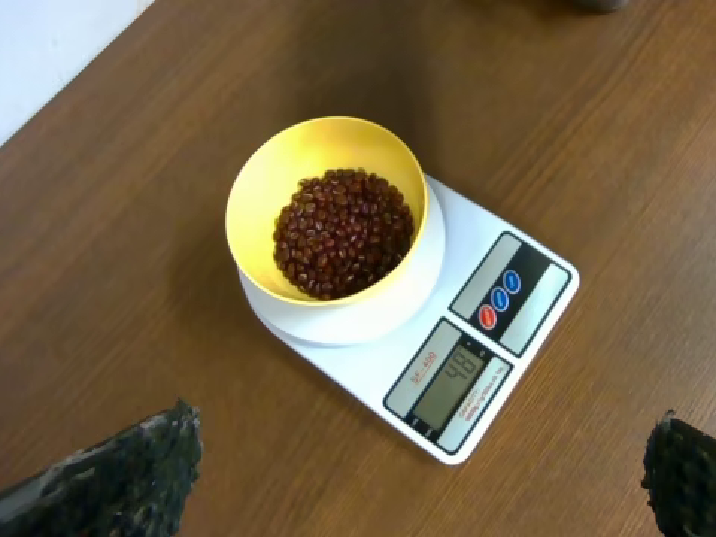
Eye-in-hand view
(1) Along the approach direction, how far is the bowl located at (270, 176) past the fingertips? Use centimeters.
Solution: Around 23.4cm.
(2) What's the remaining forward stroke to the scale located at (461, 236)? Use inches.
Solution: Around 9.4in.
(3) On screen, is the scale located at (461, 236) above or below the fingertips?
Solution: Above.
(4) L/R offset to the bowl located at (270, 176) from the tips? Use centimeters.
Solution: Left by 10.2cm.
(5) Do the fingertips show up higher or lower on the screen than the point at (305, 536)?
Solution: Higher.
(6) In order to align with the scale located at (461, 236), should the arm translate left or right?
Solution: Right.
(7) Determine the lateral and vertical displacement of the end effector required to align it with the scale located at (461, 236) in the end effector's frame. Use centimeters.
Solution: Right by 2.2cm; down by 5.3cm.
